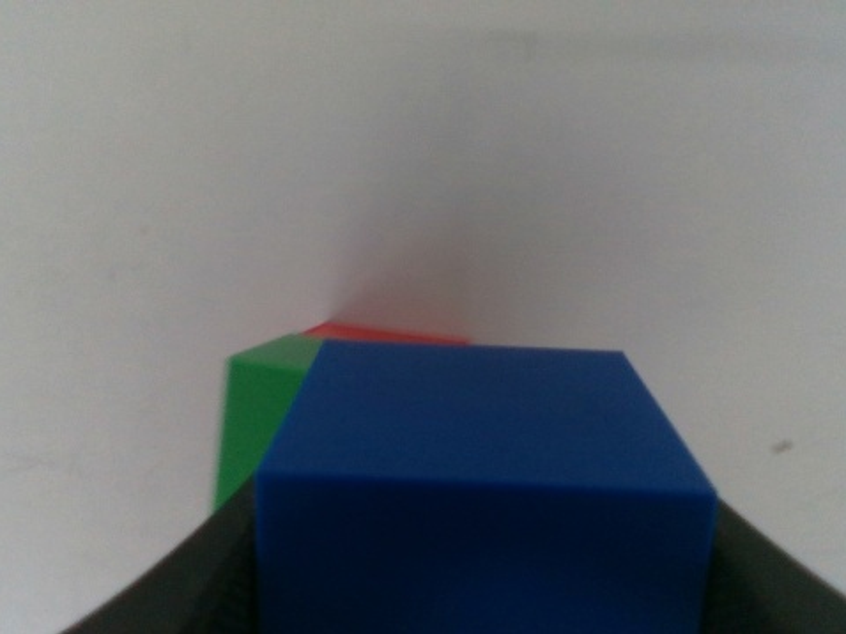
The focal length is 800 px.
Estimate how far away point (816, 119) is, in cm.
25.0
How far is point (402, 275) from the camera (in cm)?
26.3
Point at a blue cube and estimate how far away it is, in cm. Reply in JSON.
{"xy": [487, 498], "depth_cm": 9.8}
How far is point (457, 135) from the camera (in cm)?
25.8
